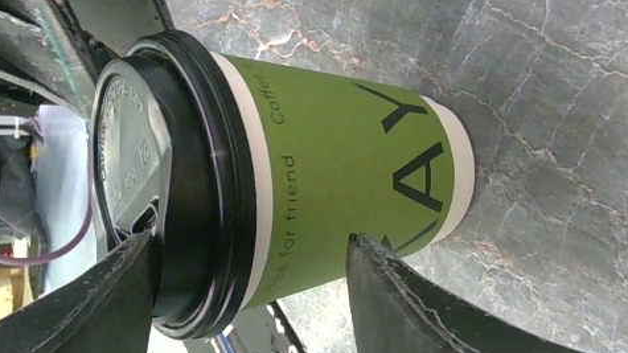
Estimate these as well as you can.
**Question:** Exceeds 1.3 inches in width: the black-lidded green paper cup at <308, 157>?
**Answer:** Yes.

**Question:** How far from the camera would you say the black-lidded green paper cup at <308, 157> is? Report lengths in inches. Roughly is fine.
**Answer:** It's 6 inches away.

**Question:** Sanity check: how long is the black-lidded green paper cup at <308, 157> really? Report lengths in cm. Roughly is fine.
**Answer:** It comes to about 11 centimetres.

